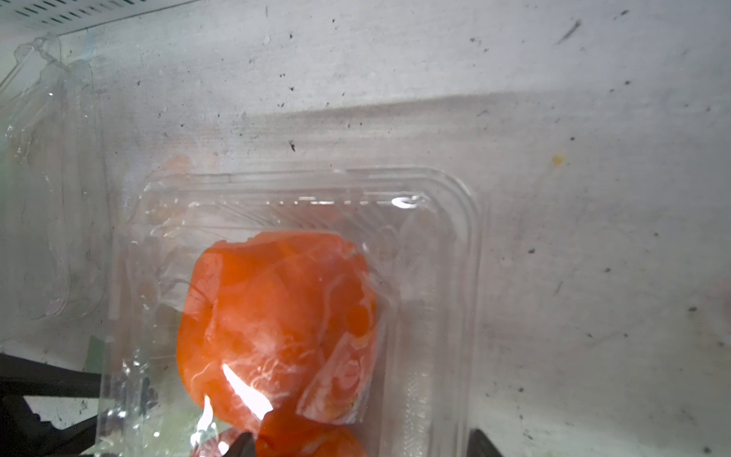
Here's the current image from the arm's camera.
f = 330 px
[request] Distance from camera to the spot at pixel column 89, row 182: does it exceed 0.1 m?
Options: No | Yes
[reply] Yes
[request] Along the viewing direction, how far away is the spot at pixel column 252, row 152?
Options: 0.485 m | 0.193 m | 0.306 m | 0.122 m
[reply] 0.193 m
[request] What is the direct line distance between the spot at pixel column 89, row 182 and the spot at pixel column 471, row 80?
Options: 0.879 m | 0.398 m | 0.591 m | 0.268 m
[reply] 0.268 m
